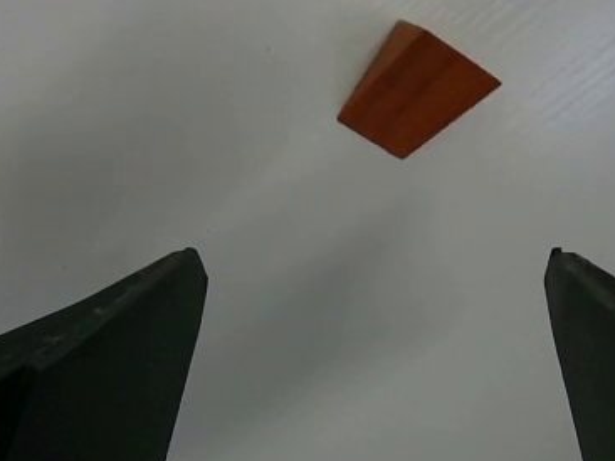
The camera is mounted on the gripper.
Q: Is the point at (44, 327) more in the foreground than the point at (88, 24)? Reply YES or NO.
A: YES
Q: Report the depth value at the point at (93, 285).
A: About 252 mm
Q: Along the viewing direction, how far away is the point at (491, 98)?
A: About 230 mm
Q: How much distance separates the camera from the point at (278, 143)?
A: About 234 mm
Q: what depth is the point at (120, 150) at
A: About 233 mm
